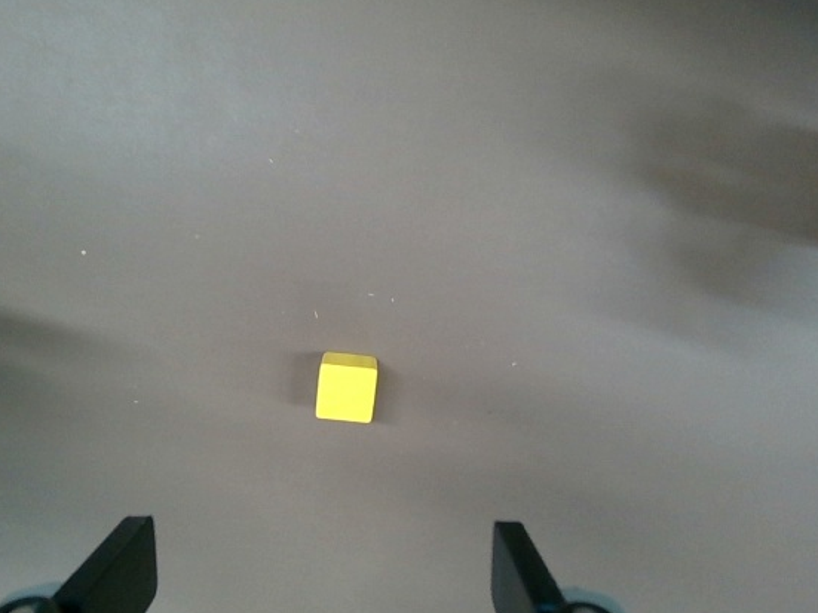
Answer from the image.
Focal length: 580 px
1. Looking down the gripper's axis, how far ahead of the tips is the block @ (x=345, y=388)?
About 0.335 metres along the axis.
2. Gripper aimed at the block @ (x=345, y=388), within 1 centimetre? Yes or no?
no
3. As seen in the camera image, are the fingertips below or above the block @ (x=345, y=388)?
The fingertips appear below the block @ (x=345, y=388) in the camera image.
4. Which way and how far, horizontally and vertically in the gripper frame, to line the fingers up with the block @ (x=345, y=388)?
It's 0.005 metres left and 0.033 metres down.
